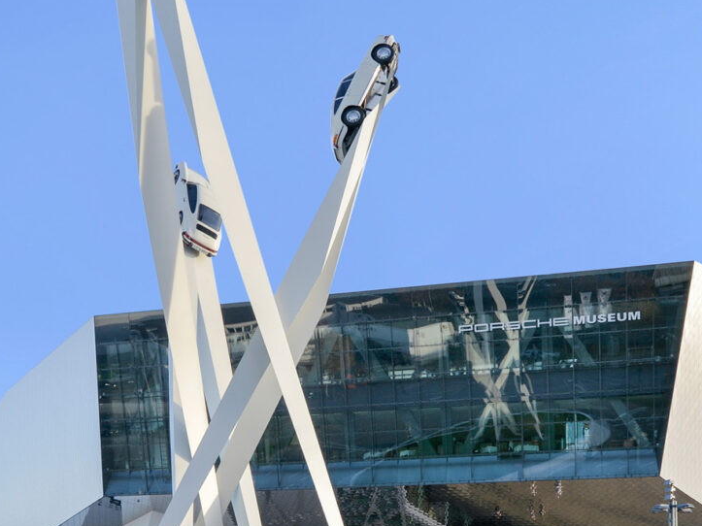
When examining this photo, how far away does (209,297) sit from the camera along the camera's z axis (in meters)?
28.9

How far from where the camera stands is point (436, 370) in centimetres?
5524

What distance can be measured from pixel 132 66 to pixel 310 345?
29.8 m

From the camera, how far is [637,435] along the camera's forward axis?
52.9m

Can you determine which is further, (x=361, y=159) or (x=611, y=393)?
(x=611, y=393)

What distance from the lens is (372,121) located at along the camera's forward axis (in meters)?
29.1

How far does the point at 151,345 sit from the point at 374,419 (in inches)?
468

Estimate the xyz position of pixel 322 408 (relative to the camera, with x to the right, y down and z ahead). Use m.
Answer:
(-1.32, 6.79, 57.34)

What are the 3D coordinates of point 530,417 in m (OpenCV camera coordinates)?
(7.96, 6.87, 54.40)

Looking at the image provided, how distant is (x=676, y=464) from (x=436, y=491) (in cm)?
1096

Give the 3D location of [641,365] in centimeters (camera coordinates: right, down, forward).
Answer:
(1246, 440, 5267)

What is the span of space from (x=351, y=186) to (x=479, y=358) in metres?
27.2

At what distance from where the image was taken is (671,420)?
5238 centimetres

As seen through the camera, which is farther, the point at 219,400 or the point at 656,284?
the point at 656,284

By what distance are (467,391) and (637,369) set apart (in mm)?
7538

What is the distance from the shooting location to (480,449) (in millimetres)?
55314

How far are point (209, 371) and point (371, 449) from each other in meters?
27.7

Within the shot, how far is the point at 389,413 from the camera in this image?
56321mm

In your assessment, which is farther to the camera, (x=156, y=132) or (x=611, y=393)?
(x=611, y=393)

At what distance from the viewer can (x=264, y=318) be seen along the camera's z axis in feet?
88.1

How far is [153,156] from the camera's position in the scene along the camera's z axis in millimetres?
28185
